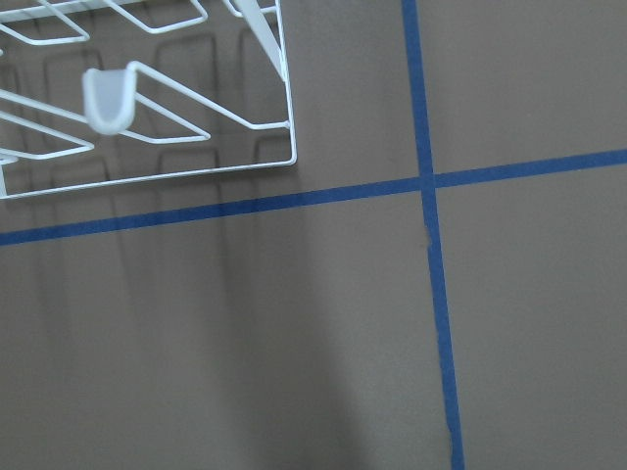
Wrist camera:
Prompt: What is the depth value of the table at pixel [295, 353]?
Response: 13.4 inches

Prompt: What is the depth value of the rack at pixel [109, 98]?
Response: 6.8 inches

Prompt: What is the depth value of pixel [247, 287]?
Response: 13.3 inches

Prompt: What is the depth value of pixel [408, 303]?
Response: 13.0 inches

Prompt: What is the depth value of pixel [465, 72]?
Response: 12.3 inches

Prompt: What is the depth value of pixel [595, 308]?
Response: 12.5 inches

